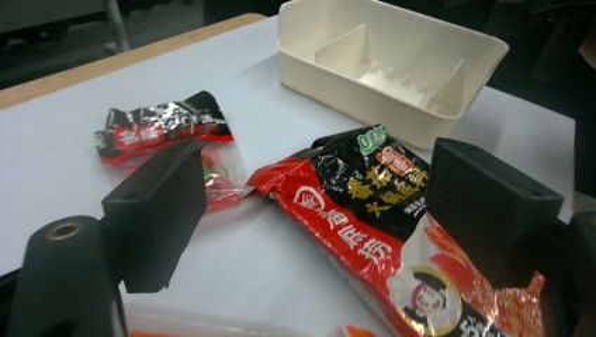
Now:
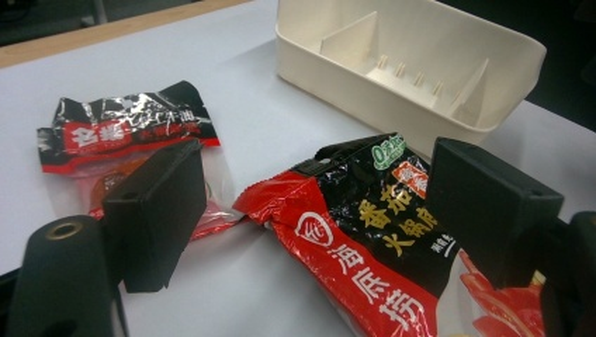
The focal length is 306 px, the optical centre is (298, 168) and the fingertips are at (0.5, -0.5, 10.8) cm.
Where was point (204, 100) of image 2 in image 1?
[220, 105]
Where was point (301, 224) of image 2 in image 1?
[298, 194]
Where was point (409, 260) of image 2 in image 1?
[385, 219]
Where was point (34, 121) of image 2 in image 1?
[91, 126]
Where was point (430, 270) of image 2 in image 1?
[401, 225]
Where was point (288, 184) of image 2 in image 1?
[289, 166]
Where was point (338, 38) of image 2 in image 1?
[331, 49]
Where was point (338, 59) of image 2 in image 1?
[333, 67]
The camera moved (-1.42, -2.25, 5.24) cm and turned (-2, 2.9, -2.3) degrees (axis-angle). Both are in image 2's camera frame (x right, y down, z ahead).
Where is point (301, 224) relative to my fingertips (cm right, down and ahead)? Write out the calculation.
In image 1: (298, 194)
Lens distortion: small
Corrected for the turn = (298, 194) rotated by (2, -2.9, 2.3) degrees = (282, 183)
Disparity in y = 183 - 224 = -41 px
Pixels from centre = 183 - 168 = 15 px
Depth = (focal length * move down - pixels from centre * move ahead) / disparity = (306 * (-2.25) - 15 * 5.24) / (-41) = (-688.5 - 78.6) / (-41) = -767.1 / (-41) = 18.7 cm
Right of the camera = (x - centre x) * depth / focal length = (301 - 298) * 18.7 / 306 = 0.2 cm
Down from the camera = (y - centre y) * depth / focal length = (224 - 168) * 18.7 / 306 = 3.4 cm
From the fingertips = (right, down, depth) - fingertips = (0.2, 3.4, 18.7) - (0.5, -0.5, 10.8) = (-0.3, 3.9, 7.9) cm
Between the fingers? no
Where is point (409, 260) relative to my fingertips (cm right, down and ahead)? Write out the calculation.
In image 1: (385, 219)
Lens distortion: small
Corrected for the turn = (385, 219) rotated by (2, -2.9, 2.3) degrees = (366, 211)
Disparity in y = 211 - 260 = -49 px
Pixels from centre = 211 - 168 = 43 px
Depth = (focal length * move down - pixels from centre * move ahead) / disparity = (306 * (-2.25) - 43 * 5.24) / (-49) = (-688.5 - 225.32) / (-49) = -913.82 / (-49) = 18.6 cm
Right of the camera = (x - centre x) * depth / focal length = (409 - 298) * 18.6 / 306 = 6.7 cm
Down from the camera = (y - centre y) * depth / focal length = (260 - 168) * 18.6 / 306 = 5.6 cm
From the fingertips = (right, down, depth) - fingertips = (6.7, 5.6, 18.6) - (0.5, -0.5, 10.8) = (6.2, 6.1, 7.8) cm
Between the fingers? no
